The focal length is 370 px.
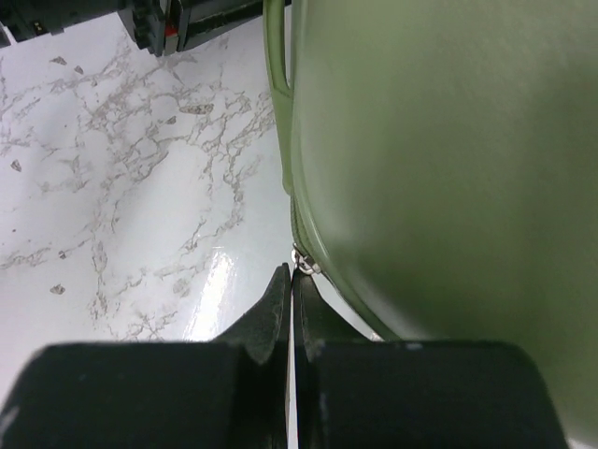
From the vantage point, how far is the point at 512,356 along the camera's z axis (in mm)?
34

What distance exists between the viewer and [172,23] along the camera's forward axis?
188 millimetres

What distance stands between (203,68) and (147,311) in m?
0.19

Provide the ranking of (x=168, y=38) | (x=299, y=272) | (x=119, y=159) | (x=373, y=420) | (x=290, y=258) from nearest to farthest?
1. (x=373, y=420)
2. (x=299, y=272)
3. (x=168, y=38)
4. (x=290, y=258)
5. (x=119, y=159)

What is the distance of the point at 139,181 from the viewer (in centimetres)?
27.3

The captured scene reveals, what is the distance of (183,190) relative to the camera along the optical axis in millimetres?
270

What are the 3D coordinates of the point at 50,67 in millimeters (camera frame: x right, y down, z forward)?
(-200, -128, 294)

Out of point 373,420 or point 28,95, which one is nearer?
point 373,420

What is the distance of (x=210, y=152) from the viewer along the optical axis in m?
0.27

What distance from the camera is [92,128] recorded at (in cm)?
28.3

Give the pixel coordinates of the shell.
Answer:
(439, 168)

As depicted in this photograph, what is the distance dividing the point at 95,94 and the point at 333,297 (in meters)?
0.24

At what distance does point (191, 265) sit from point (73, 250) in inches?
3.58

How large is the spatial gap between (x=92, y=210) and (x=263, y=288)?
0.14m

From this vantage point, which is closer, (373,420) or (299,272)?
(373,420)

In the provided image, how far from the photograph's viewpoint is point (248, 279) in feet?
0.84

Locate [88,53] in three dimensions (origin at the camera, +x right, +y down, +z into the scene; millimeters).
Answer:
(-170, -139, 294)

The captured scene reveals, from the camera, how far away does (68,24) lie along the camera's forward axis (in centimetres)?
17.2
